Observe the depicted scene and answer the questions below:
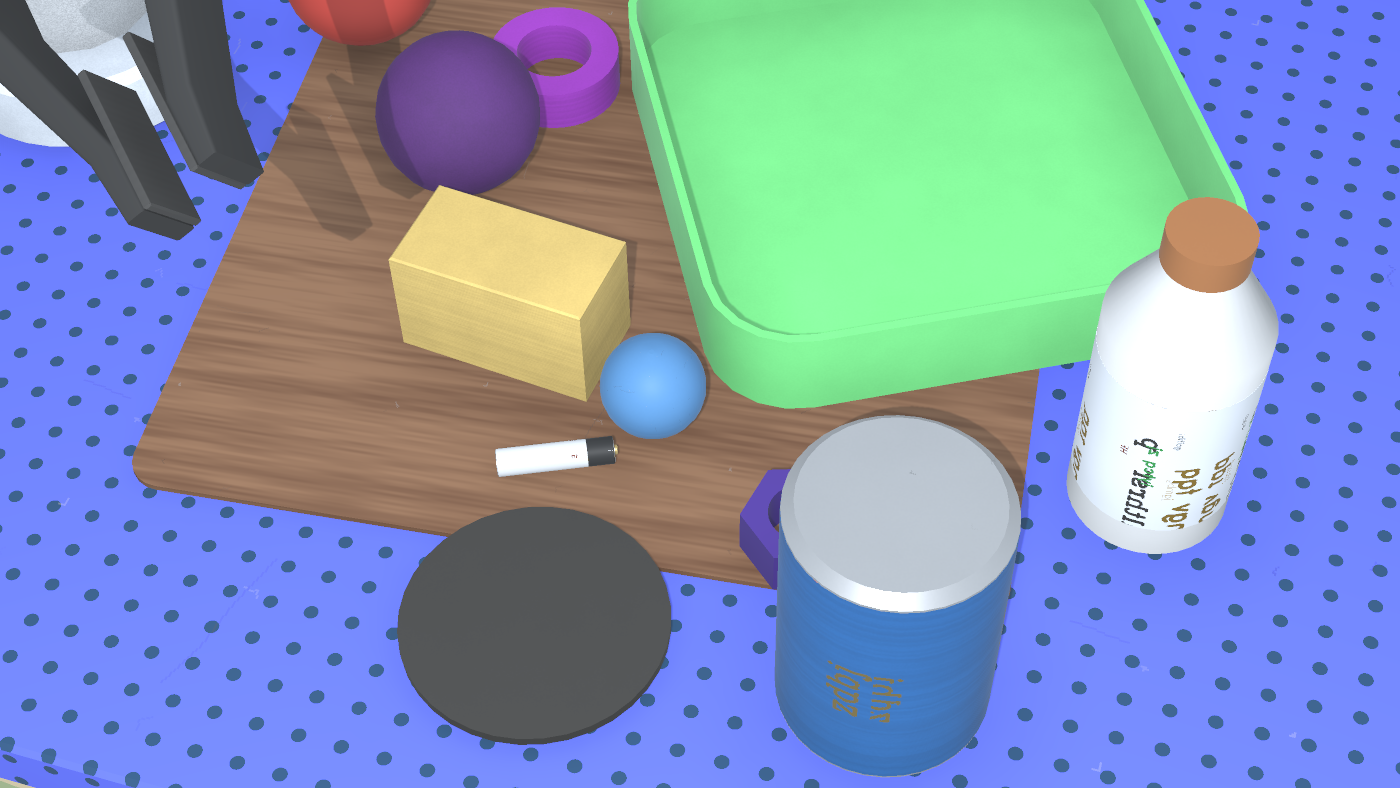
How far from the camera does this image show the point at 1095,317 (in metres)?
0.815

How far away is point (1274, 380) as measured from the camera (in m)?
0.831

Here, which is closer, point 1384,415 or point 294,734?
point 294,734

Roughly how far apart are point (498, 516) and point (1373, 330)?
351 millimetres

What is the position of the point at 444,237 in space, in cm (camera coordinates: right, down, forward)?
(-9.6, -5.9, 81.1)

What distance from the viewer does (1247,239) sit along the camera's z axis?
688mm

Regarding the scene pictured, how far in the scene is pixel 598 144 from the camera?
2.990ft

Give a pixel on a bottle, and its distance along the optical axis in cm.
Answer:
(1173, 383), 70.7 cm

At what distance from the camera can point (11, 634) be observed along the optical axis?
30.14 inches

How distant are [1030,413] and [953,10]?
0.225 metres

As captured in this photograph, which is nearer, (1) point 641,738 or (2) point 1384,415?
(1) point 641,738

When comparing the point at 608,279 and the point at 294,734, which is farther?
the point at 608,279

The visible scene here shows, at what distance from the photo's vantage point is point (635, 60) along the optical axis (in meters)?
0.902

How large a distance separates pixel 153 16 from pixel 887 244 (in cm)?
44.3

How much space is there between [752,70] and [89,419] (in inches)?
12.47

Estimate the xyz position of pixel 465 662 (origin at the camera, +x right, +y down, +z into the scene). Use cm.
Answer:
(-8.2, 9.3, 74.9)

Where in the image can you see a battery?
(555, 456)

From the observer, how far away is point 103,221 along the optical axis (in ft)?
2.921

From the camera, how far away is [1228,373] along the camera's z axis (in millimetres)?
705
